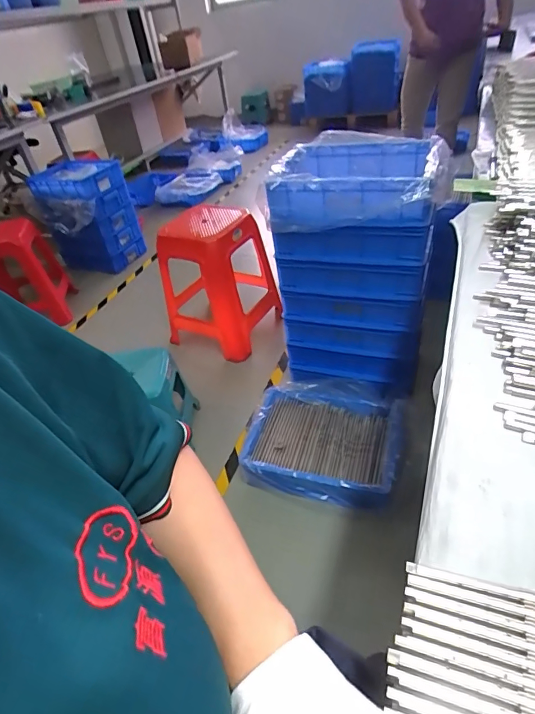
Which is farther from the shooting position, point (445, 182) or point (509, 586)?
point (445, 182)

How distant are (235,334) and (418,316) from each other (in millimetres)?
698

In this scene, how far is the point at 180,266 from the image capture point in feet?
5.520

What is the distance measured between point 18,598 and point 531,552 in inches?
12.66

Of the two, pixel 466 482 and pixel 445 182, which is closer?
pixel 466 482

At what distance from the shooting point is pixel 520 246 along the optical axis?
0.570m

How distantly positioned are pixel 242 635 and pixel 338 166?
1.378 meters

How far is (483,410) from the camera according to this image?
1.363 feet

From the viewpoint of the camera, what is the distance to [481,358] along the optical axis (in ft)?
1.538

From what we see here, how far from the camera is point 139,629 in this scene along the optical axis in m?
0.180

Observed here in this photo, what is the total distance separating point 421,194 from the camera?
3.168 ft

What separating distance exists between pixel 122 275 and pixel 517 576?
2407mm

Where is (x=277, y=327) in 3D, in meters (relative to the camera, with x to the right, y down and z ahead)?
(0.041, -0.124, 1.809)

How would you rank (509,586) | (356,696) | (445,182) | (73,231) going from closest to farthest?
1. (356,696)
2. (509,586)
3. (445,182)
4. (73,231)

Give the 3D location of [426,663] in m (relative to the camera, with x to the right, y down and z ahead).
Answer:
(0.098, 0.188, 0.263)

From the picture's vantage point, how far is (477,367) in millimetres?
461

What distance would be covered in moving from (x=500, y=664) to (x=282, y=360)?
4.691ft

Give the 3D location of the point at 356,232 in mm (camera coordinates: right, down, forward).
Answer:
(225, -314, 1083)

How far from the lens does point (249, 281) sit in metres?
1.897

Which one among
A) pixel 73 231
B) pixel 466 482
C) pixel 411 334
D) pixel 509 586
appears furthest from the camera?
pixel 73 231

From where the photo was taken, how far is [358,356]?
132.6 cm

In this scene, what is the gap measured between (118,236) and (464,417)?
239.5 cm

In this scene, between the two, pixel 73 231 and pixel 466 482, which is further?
pixel 73 231
